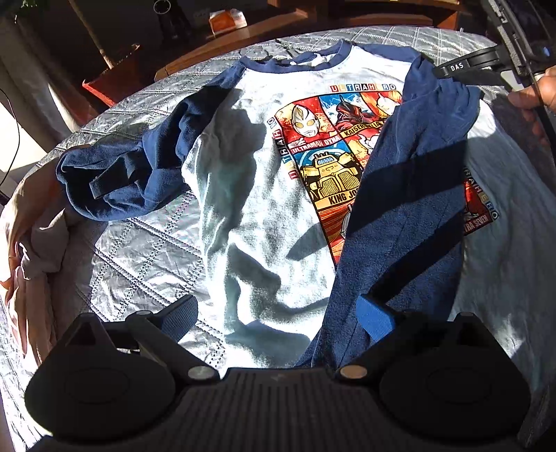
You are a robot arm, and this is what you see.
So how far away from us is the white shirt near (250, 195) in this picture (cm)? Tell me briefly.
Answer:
The white shirt near (250, 195) sits about 22.0 centimetres away.
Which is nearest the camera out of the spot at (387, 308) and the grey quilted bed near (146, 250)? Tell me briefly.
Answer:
The spot at (387, 308), I think.
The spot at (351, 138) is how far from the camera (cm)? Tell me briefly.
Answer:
Roughly 22.9 centimetres from the viewpoint.
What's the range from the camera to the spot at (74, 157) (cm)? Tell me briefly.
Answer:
Roughly 23.1 centimetres.
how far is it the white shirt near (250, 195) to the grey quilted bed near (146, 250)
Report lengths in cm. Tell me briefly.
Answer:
The distance is about 11.0 centimetres.
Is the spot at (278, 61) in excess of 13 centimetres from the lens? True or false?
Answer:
True
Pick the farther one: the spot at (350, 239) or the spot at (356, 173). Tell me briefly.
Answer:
The spot at (356, 173) is deeper.
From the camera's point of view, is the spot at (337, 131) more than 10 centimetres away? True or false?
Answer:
True
